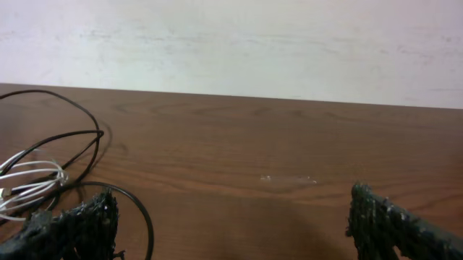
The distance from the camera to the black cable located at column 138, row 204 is 31.2 centimeters.
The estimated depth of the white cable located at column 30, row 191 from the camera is 32.2 centimeters.
